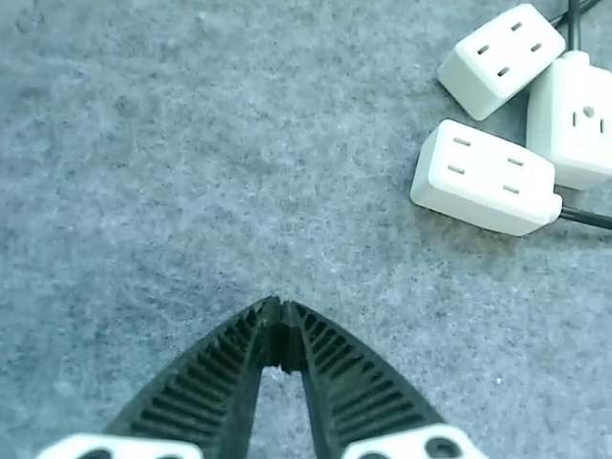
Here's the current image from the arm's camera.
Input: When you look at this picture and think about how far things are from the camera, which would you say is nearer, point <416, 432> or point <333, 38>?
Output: point <416, 432>
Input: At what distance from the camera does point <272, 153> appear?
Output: around 17.8 cm
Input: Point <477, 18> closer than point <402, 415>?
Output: no
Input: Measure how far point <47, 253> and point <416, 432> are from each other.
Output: around 14.1 cm
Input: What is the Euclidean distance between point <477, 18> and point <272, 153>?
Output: around 12.8 cm
